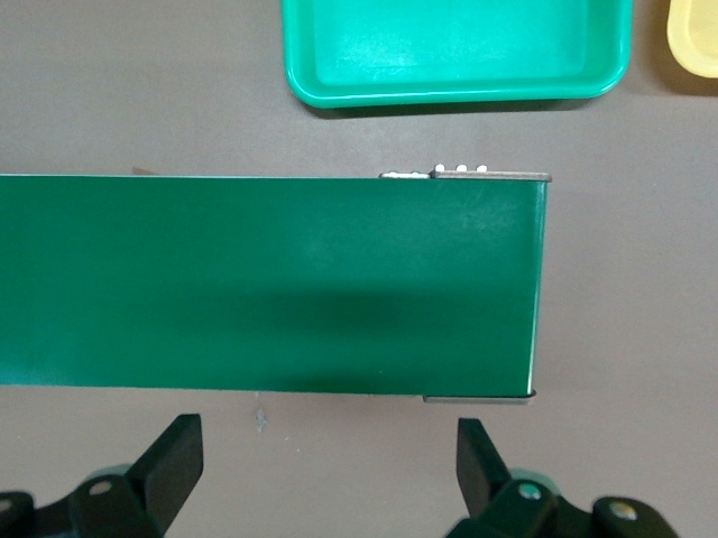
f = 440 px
The distance from the camera to point [332, 111] comes out to 14 inches.
Point [274, 248] and point [28, 145] differ in depth, and the closer of them is point [274, 248].
Looking through the camera, point [1, 266] is about 12 inches away.
Comparing point [604, 268] and point [194, 231], the smaller distance from the camera belongs to point [194, 231].
The distance from the camera to point [263, 490] is 16 inches.
